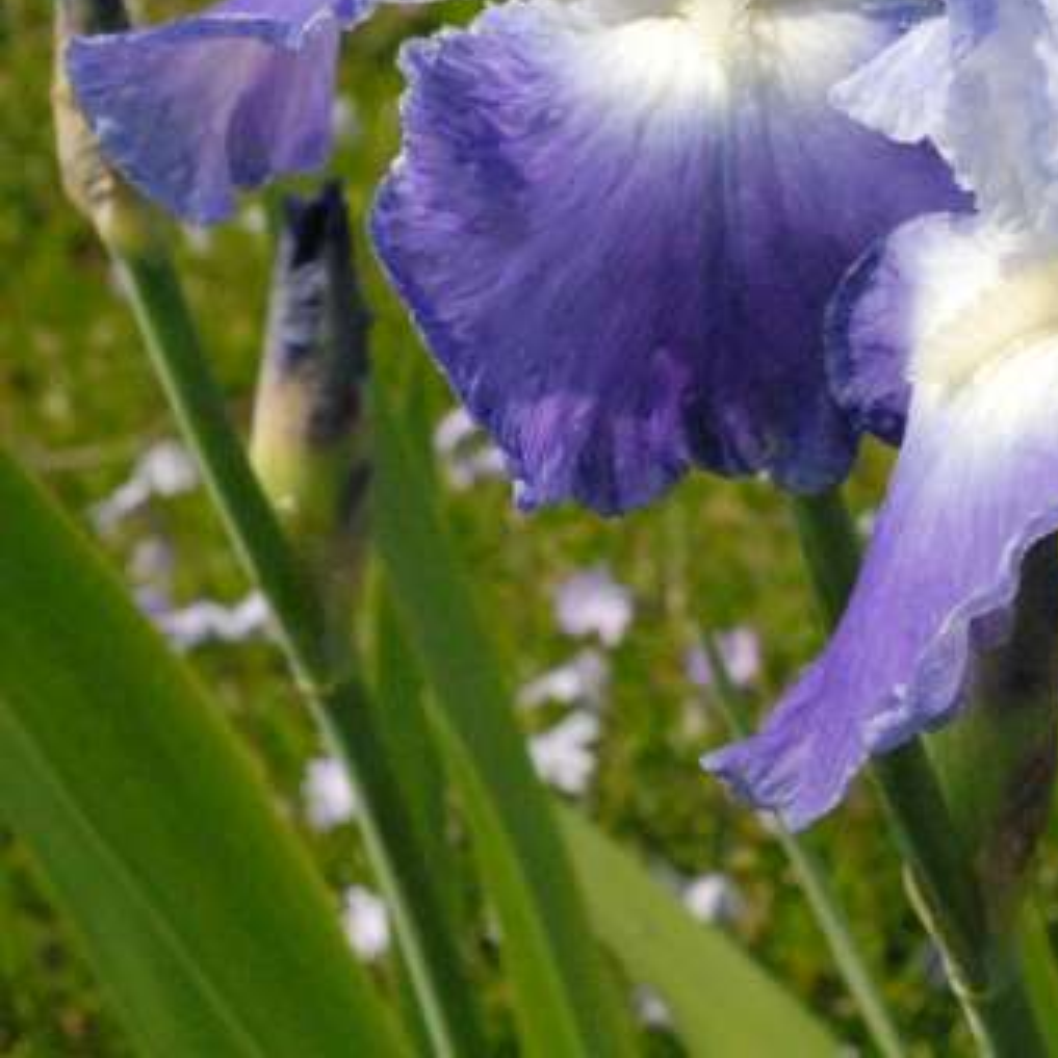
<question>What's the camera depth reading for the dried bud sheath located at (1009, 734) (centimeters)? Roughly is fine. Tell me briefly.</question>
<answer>Looks like 60 cm.</answer>
